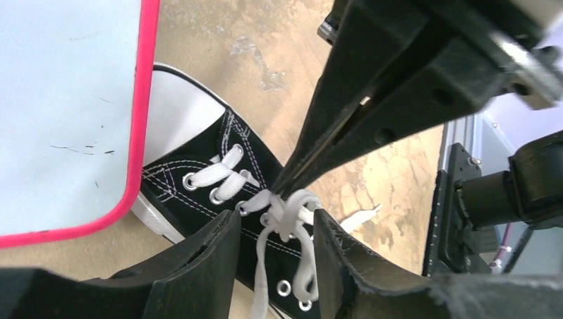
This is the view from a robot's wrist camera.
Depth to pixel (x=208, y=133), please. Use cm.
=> I'd say 17.8cm.
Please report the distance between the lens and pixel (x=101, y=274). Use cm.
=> I'd say 15.6cm.
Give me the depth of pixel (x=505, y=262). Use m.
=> Approximately 0.411m.
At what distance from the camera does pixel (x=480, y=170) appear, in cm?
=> The depth is 46.1cm.
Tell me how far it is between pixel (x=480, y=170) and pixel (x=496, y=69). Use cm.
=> My estimate is 45.5cm.
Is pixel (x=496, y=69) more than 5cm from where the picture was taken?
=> Yes.
